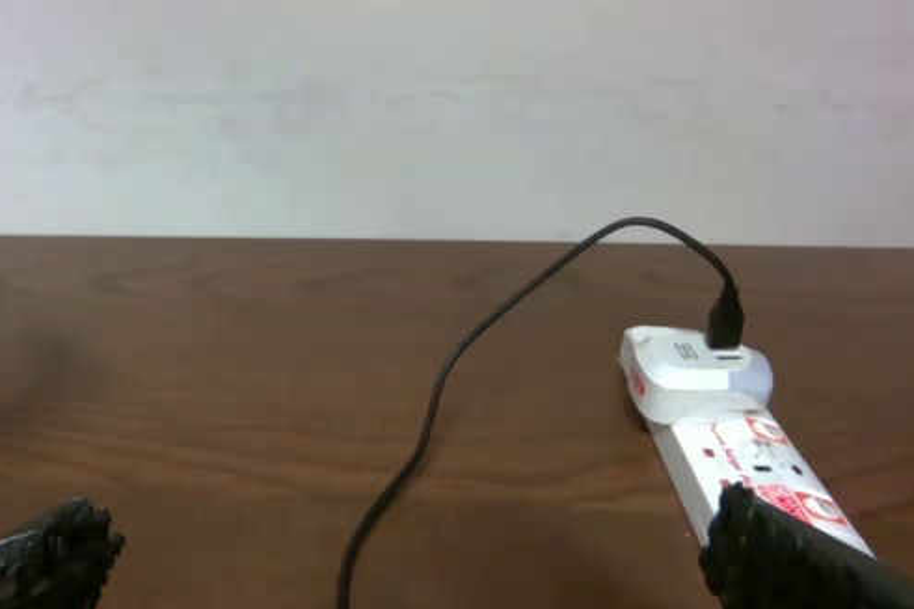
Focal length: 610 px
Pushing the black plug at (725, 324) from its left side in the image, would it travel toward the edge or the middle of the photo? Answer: the edge
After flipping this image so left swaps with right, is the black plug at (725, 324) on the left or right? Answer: left
